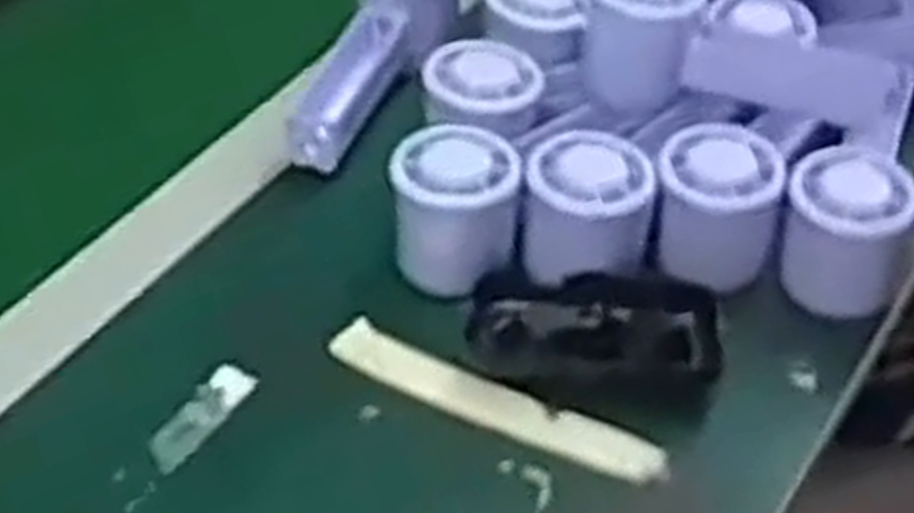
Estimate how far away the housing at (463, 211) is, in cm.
68.1
